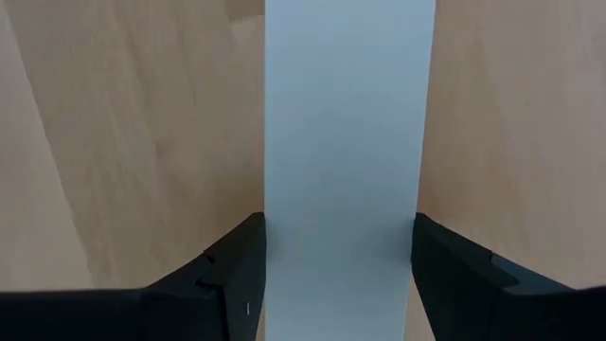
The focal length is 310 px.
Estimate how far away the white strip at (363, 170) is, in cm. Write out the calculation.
Real span ~ 5.1 cm
Opposite edges: (265, 170), (418, 170)
Span in pixels = 418 - 265 = 153 px
Depth = focal length * real span / span in pixels = 310 * 5.1 / 153 = 10.3 cm
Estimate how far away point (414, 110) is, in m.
0.101
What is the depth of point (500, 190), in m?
0.126
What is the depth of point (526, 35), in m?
0.122
